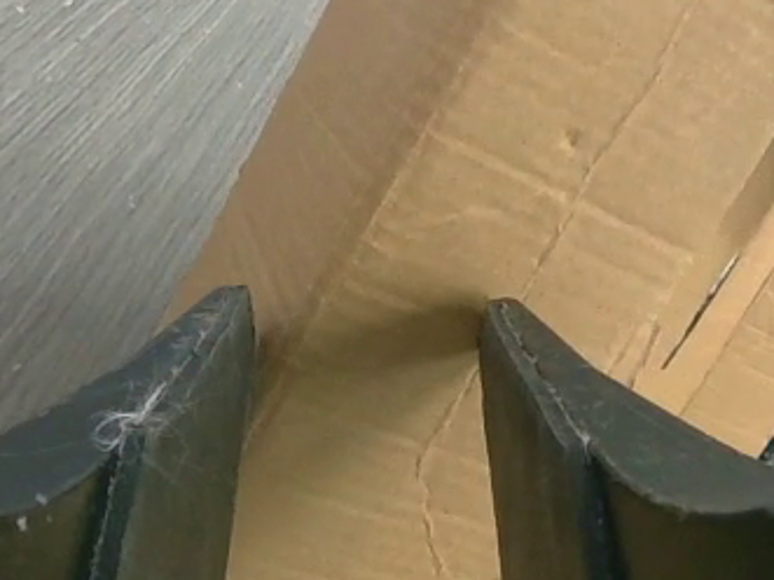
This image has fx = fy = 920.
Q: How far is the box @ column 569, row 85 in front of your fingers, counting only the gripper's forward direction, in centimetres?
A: 2.0 cm.
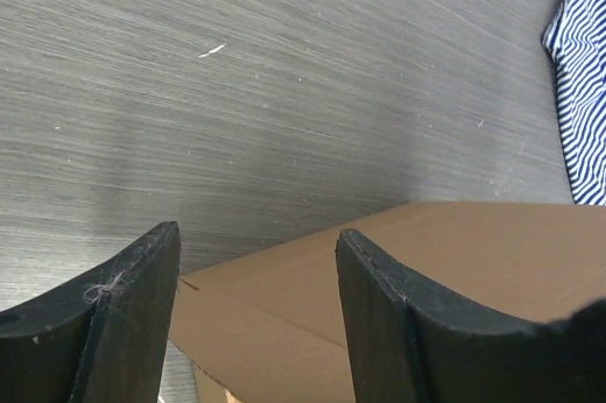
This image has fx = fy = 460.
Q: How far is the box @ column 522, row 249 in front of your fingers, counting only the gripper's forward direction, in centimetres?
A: 4.5 cm.
